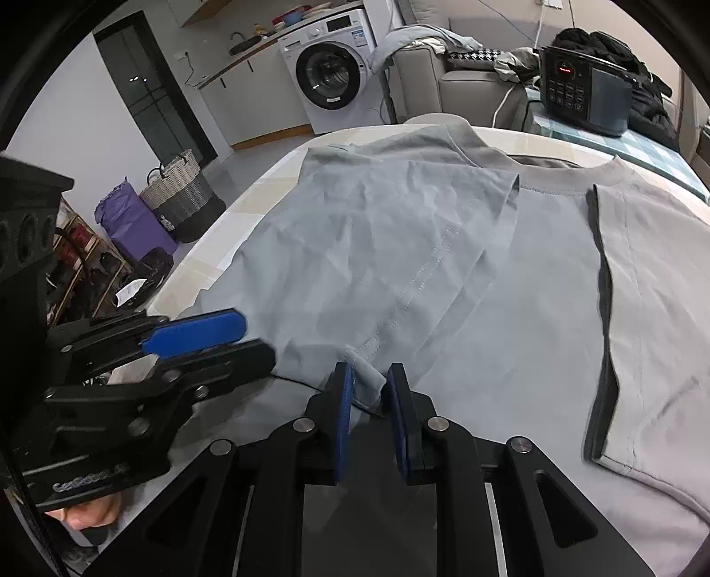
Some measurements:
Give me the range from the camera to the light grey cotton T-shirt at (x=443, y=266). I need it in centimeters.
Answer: 15 cm
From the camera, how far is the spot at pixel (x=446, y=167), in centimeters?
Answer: 20 cm
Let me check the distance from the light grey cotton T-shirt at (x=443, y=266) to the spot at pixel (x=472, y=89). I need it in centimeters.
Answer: 131 cm
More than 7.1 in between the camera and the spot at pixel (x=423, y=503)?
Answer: No
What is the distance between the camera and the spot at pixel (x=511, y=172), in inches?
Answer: 7 in
